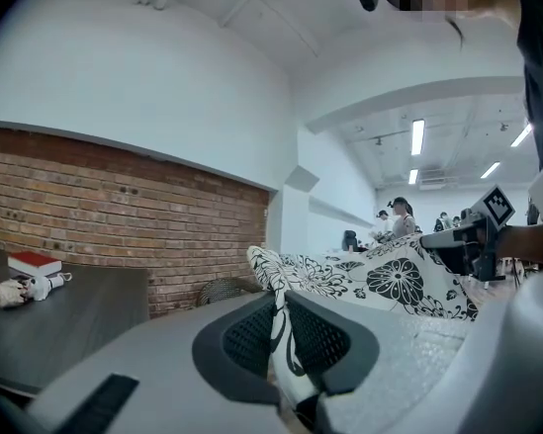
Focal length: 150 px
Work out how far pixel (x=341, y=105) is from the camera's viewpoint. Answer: 111.5 centimetres.
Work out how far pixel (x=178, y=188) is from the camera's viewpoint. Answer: 93.0 centimetres.
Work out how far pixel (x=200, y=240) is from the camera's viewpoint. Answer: 102.3 centimetres.
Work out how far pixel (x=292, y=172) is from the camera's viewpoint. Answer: 130.9 centimetres.
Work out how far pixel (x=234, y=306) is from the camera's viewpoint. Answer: 8.6 centimetres.
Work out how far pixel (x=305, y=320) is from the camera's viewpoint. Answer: 8.1 centimetres.
